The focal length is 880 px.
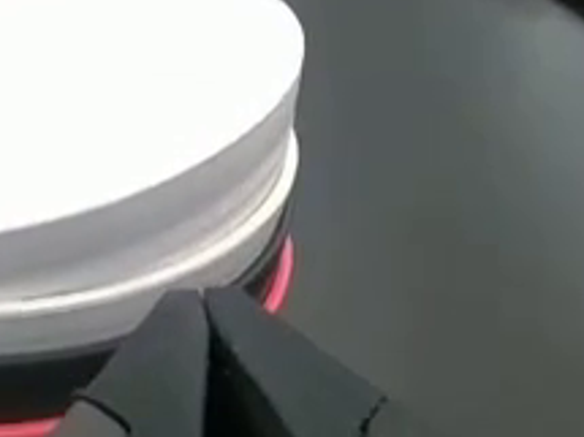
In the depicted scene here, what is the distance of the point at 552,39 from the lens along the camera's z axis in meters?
0.561

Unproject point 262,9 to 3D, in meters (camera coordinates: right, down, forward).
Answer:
(-0.008, -0.054, 0.227)

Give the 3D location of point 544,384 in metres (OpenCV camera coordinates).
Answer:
(0.079, 0.054, 0.312)

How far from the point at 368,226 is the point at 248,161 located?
8.36 inches

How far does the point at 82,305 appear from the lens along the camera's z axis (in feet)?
0.511

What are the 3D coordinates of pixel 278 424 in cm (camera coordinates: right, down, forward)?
(-0.2, 1.7, 7.3)

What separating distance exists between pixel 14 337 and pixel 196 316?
7.4 centimetres

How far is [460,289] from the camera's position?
0.351 m

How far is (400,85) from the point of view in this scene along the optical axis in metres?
0.503

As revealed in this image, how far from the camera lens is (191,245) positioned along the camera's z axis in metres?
0.168

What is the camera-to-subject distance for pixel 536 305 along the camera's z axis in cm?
34.6

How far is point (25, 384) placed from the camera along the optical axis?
0.161 meters

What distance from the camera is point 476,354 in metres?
0.321

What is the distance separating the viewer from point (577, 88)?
1.651 feet

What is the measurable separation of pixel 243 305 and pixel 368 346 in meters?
0.226

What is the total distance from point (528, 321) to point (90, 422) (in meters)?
0.287
